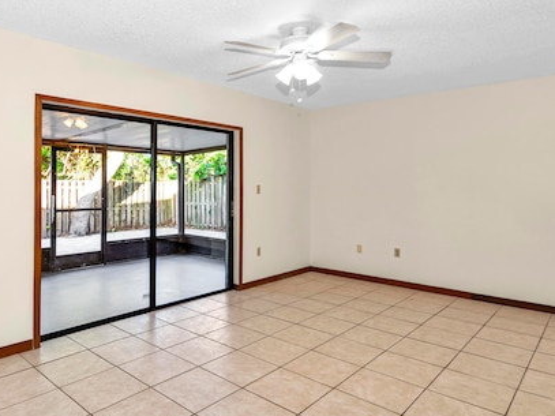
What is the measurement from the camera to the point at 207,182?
534cm

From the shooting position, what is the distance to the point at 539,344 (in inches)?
146

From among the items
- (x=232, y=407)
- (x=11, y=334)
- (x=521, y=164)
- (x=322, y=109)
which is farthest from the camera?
(x=322, y=109)

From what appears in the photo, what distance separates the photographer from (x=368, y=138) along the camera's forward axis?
222 inches

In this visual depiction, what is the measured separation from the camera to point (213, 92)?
4.45 meters

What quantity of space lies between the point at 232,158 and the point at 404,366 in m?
2.96

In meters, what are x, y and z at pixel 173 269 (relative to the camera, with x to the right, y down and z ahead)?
(-1.62, 0.94, 5.85)

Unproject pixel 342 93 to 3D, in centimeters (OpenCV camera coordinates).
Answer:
(78, -145, 504)

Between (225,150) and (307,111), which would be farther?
(307,111)

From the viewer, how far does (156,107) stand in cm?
380

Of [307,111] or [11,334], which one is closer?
[11,334]

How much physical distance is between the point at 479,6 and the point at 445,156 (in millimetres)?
2564

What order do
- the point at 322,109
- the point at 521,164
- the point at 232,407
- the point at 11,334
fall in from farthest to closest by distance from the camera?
the point at 322,109 > the point at 521,164 > the point at 11,334 > the point at 232,407

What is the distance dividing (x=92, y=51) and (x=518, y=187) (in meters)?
4.63

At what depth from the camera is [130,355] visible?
9.73ft

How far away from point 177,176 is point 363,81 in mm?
2556

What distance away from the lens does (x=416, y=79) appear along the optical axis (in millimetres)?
4516

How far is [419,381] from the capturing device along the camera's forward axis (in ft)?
9.46

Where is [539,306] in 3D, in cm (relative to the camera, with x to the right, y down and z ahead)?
(273, 103, 467)

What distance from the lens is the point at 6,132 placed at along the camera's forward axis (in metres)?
2.72

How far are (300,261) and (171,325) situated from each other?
2.71 m

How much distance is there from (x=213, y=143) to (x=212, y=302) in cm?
202

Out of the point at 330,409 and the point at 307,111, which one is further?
the point at 307,111
